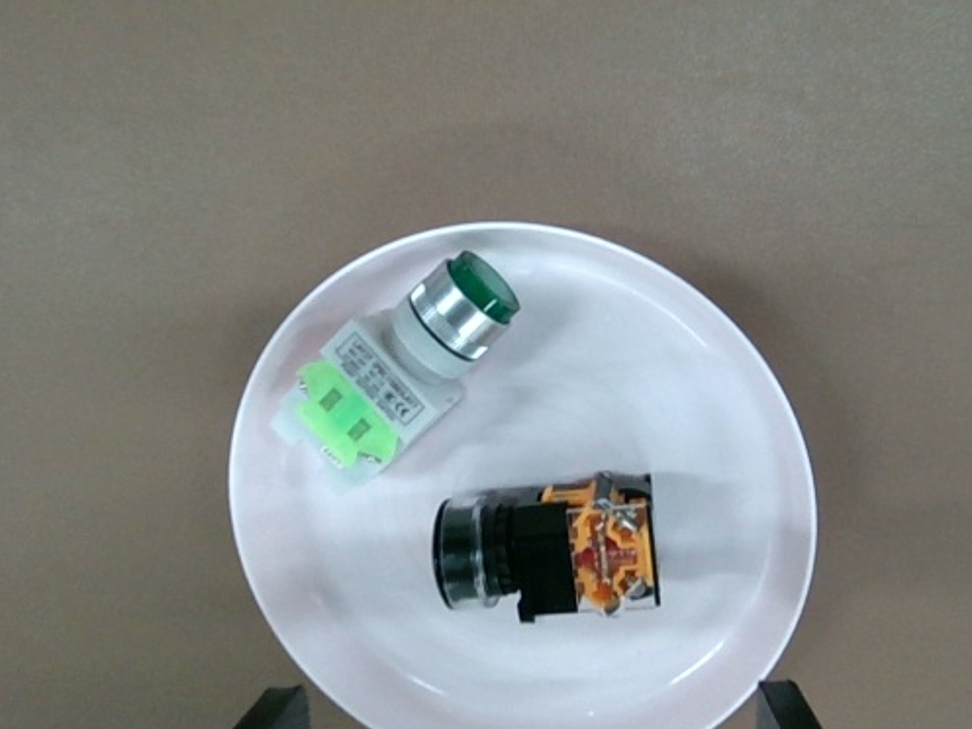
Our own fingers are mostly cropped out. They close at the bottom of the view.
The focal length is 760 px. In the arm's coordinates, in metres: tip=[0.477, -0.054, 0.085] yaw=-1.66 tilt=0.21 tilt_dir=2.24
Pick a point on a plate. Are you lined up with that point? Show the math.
Plate: at (620, 373)
Where the gripper would land: (574, 572)
Gap right in the picture ≈ 0.010 m
Gap up in the picture ≈ 0.053 m
Picture right, in the arm's axes = (cos(yaw), sin(yaw)) = (cos(-1.66), sin(-1.66)) = (-0.089, -0.996)
Picture up, in the arm's axes = (-sin(yaw), cos(yaw)) = (0.996, -0.089)
Move = gap right × picture right + gap up × picture up = 0.010 × (-0.089, -0.996) + 0.053 × (0.996, -0.089) = (0.052, -0.015) m
Target = tip + move = (0.477, -0.054) + (0.052, -0.015) = (0.529, -0.069) m
Distance to move = √(0.052² + (-0.015)²) = 0.054 m
Lined up (within 0.02 m)? 0.054 ≥ 0.02, so no
